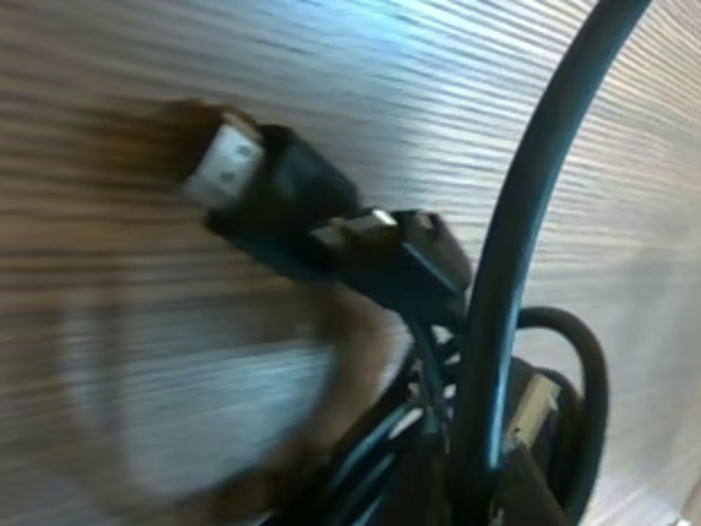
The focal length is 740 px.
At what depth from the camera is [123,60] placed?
4.24 inches

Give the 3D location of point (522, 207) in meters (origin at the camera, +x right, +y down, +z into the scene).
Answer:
(0.020, -0.006, 0.082)

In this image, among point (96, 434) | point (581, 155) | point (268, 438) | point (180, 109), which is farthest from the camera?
point (581, 155)

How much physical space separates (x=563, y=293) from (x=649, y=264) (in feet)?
0.237

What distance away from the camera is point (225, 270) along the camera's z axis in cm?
14.3

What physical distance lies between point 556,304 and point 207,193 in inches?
6.51

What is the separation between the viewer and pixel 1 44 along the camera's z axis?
97mm

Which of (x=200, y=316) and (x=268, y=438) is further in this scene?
(x=268, y=438)

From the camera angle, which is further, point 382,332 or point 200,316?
point 382,332

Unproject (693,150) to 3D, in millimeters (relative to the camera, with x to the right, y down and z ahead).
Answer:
(133, -44, 268)

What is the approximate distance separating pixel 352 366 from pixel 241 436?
1.26 inches

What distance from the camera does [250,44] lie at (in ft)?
0.390

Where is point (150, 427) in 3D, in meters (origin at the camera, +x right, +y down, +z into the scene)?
(-0.038, 0.032, 0.155)

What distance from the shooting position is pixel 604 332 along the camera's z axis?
313mm

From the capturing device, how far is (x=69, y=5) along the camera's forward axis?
0.325 feet

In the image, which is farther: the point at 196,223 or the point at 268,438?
the point at 268,438

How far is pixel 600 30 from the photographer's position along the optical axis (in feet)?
0.282

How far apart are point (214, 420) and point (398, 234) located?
0.063 metres

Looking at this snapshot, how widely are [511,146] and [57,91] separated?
11.2cm

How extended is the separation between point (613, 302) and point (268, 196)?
0.695 feet

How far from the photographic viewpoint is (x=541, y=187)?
0.269 feet

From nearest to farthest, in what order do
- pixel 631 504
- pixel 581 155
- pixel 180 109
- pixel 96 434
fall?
pixel 180 109
pixel 96 434
pixel 581 155
pixel 631 504

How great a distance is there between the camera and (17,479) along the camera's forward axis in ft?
0.460
